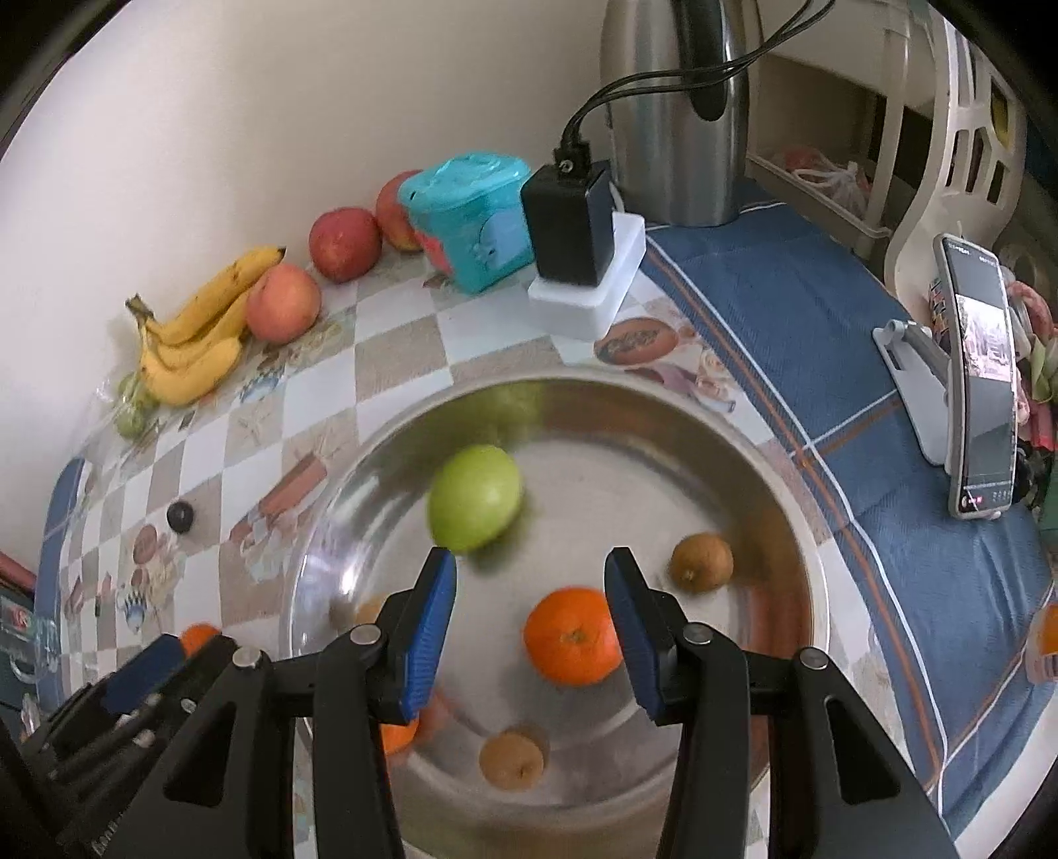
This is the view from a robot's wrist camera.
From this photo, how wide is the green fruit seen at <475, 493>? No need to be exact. Around 5 centimetres across.
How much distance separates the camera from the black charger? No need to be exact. Maybe 17 centimetres.
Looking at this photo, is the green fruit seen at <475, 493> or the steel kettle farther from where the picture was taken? The steel kettle, by depth.
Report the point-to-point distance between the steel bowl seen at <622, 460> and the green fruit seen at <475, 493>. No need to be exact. It's about 7 centimetres.
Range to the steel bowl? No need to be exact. Depth: 19 centimetres.
